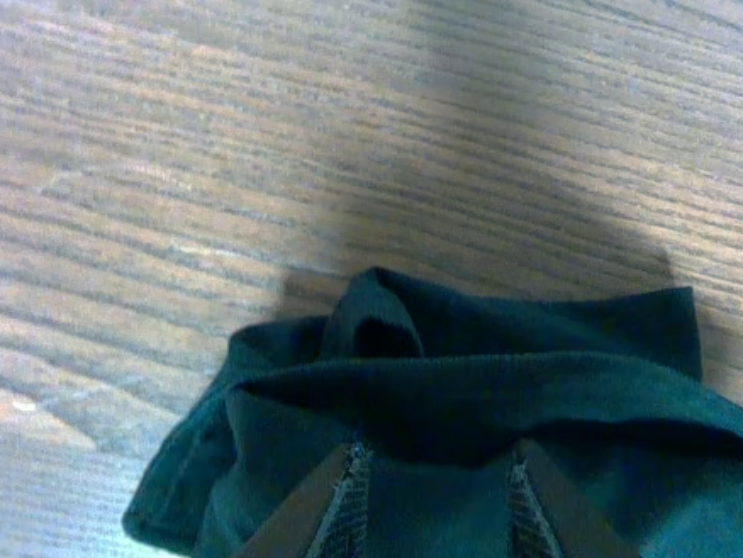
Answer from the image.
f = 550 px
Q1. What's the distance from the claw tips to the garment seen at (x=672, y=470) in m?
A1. around 0.073m

